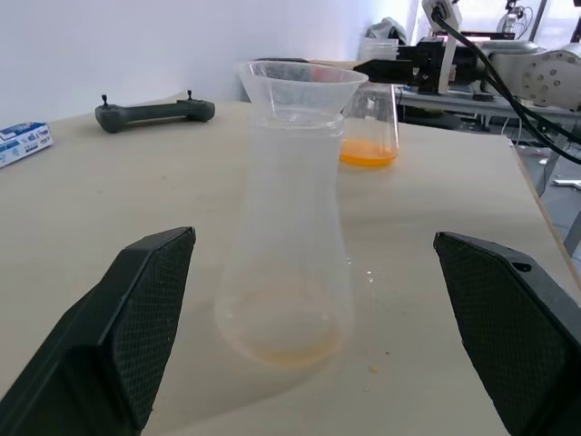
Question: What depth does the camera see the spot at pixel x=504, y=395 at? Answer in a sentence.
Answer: The estimated depth of the spot at pixel x=504, y=395 from the camera is 7.3 centimeters.

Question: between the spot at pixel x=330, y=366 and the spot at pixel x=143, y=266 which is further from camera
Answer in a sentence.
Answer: Of the spot at pixel x=330, y=366 and the spot at pixel x=143, y=266, the one with the larger depth is the spot at pixel x=330, y=366.

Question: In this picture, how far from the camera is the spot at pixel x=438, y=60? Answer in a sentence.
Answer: The estimated depth of the spot at pixel x=438, y=60 from the camera is 37.6 centimeters.

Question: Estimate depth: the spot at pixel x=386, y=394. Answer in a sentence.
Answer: The distance from the camera to the spot at pixel x=386, y=394 is 18.4 centimeters.

